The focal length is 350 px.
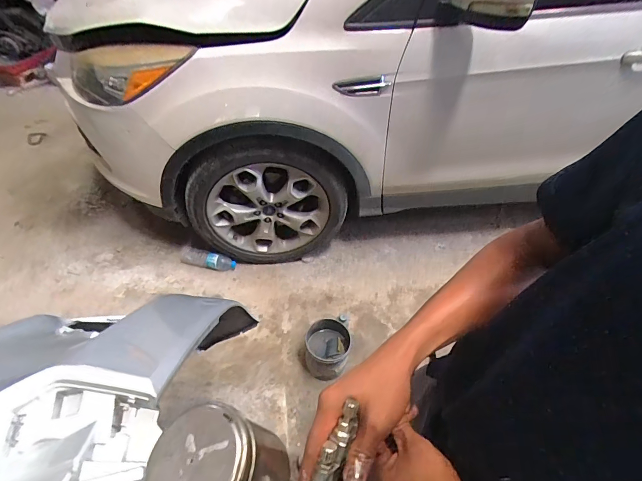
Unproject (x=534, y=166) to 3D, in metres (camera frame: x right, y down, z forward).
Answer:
(0.939, -0.324, 1.546)

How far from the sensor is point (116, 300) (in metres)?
1.57

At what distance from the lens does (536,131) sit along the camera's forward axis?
1.44 meters

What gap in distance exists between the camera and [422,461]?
0.36m

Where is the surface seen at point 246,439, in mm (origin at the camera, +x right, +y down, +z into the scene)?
(-53, 143, 252)

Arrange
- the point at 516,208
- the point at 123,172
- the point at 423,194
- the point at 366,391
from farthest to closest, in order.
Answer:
the point at 516,208
the point at 423,194
the point at 123,172
the point at 366,391

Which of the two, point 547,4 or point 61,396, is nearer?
point 61,396

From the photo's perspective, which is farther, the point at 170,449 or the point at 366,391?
the point at 366,391

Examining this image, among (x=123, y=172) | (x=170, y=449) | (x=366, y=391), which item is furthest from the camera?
(x=123, y=172)

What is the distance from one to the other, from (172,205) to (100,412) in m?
1.18

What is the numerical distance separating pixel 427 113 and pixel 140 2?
1073 mm

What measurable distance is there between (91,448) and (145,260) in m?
1.49

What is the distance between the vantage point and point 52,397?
0.42m

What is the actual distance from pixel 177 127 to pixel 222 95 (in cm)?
29.0

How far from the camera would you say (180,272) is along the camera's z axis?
5.701 feet

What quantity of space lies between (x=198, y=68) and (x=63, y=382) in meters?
1.06

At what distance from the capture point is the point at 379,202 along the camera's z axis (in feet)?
5.18

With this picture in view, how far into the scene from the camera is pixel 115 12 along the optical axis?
126.0cm

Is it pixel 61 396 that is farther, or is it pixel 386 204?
pixel 386 204

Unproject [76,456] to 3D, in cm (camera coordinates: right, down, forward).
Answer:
(-25.7, 22.6, 36.8)

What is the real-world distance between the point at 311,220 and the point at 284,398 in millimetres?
754

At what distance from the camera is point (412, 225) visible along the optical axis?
77.11 inches

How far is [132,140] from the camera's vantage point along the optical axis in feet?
4.14
